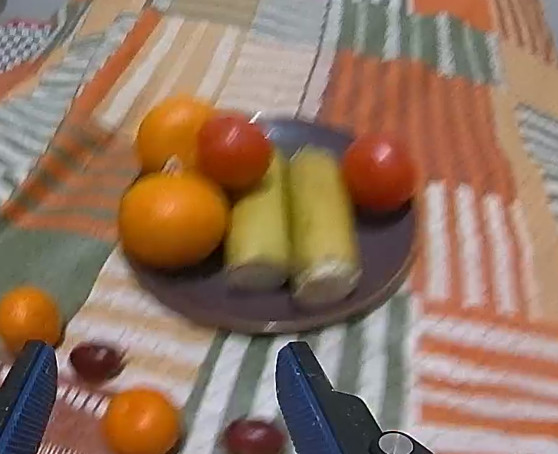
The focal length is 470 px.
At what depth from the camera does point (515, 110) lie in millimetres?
444

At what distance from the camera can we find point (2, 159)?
34.9 centimetres

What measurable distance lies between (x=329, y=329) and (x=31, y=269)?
0.189 meters

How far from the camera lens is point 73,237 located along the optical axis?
0.295 metres

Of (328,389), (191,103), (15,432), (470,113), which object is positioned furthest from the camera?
(470,113)

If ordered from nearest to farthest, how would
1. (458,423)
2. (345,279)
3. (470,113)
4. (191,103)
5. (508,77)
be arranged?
(458,423)
(345,279)
(191,103)
(470,113)
(508,77)

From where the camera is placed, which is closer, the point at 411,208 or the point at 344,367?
the point at 344,367

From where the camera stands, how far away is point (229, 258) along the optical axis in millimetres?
256

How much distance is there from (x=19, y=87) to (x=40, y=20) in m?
1.224

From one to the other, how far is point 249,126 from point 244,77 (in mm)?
195

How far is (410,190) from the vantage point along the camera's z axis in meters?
0.288

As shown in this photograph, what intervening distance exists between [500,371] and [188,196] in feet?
0.662

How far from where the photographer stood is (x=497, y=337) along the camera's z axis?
250 millimetres

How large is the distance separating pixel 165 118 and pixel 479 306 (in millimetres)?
227

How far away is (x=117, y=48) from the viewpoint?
431 millimetres

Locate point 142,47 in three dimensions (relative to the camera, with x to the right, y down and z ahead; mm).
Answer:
(-133, -186, 449)

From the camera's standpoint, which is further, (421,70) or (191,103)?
(421,70)

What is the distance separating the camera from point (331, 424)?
8.7cm

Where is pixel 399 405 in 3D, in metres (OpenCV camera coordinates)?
(0.061, 0.083, 0.212)

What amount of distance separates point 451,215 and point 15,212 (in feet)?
1.022

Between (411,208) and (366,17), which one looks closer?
(411,208)

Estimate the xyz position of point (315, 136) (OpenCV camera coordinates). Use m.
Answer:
(0.029, -0.068, 0.357)

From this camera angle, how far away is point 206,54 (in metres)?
0.460
